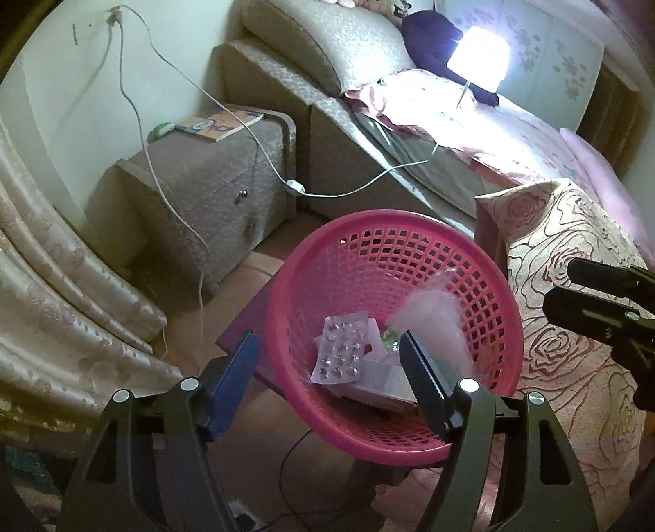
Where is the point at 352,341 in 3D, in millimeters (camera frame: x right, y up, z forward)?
(27, -73, 263)

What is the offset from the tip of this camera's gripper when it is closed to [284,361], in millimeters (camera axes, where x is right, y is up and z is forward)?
(-27, -20, 18)

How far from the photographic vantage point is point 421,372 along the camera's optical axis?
3.42 inches

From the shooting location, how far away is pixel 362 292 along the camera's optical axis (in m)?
0.284

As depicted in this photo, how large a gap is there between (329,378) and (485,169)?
659mm

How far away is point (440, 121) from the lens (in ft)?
2.071

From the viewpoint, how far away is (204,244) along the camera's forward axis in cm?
59.8

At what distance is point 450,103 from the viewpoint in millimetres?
749

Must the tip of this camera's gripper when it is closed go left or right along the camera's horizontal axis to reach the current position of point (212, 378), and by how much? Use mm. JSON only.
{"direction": "left", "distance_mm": 40}

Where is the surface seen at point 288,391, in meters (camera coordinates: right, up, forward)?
(-0.024, -0.072, 0.140)

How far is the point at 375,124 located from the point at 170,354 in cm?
92.1

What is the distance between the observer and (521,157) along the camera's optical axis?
583 millimetres

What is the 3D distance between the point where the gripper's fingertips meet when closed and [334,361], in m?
0.138

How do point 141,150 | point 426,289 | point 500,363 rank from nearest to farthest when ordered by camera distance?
point 500,363, point 426,289, point 141,150

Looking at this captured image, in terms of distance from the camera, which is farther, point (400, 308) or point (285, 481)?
point (285, 481)

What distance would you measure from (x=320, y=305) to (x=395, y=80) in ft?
3.173

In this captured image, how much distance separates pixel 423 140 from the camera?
60.1cm

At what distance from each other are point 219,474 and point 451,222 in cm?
95.9

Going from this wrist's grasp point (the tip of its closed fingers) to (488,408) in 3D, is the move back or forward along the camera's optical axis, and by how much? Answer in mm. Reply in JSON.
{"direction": "back", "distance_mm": 73}

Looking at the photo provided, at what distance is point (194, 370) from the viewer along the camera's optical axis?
62.8 centimetres

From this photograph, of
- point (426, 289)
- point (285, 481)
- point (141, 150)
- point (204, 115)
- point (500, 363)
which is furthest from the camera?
point (204, 115)

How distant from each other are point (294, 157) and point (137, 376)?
0.741 meters

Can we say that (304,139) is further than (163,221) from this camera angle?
Yes

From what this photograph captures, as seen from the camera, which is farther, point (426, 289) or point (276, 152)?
point (276, 152)

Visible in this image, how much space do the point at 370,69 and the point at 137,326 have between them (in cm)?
111.7

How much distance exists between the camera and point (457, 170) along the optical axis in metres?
0.599

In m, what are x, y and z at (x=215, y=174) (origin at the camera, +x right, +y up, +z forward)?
(-0.270, 0.237, 0.538)
